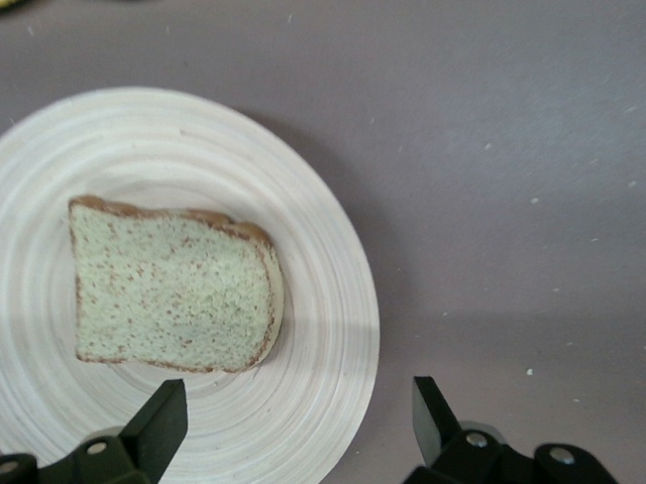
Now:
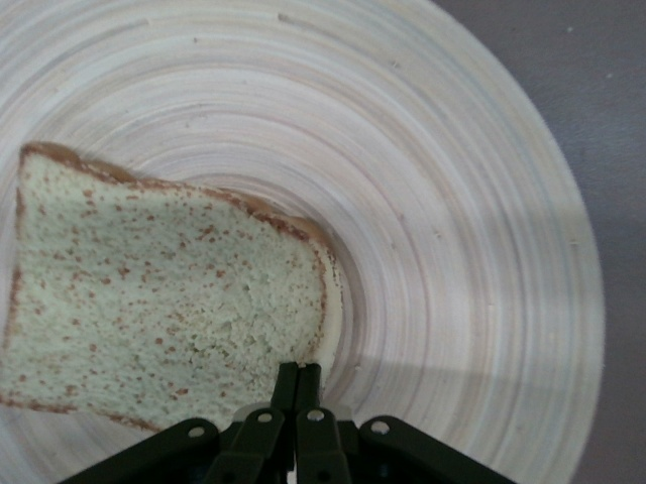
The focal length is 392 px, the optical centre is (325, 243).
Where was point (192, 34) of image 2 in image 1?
[131, 142]
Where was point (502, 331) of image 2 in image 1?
[332, 313]
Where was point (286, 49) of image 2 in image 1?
[187, 149]
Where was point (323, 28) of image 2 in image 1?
[206, 137]
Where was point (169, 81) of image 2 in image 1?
[120, 169]
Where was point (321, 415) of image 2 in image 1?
on the gripper
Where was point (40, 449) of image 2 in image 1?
[62, 405]
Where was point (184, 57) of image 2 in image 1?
[128, 155]
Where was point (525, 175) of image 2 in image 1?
[329, 220]
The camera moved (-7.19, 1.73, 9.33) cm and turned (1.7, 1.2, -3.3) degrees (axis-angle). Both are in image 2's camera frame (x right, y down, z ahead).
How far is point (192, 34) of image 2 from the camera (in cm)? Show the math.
In image 1: (131, 142)
Lens distortion: small
Without the rotation = (131, 142) rotated by (-1.7, -1.2, 3.3) degrees = (128, 142)
Disparity in y = 142 - 34 = 108 px
Pixels from centre = 142 - 243 = -101 px
Depth = (focal length × move down - pixels from centre × move ahead) / disparity = (392 × 1.73 - (-101) × 9.33) / 108 = (678.16 - (-942.33)) / 108 = 1620.49 / 108 = 15.0 cm
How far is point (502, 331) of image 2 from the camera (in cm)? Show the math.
In image 1: (332, 313)
Lens distortion: small
Without the rotation = (332, 313) rotated by (-1.7, -1.2, 3.3) degrees = (319, 325)
Disparity in x = 319 - 502 = -183 px
Pixels from centre = 319 - 325 = -6 px
Depth = (focal length × move right - pixels from centre × move ahead) / disparity = (392 × (-7.19) - (-6) × 9.33) / (-183) = (-2818.48 - (-55.98)) / (-183) = -2762.5 / (-183) = 15.1 cm
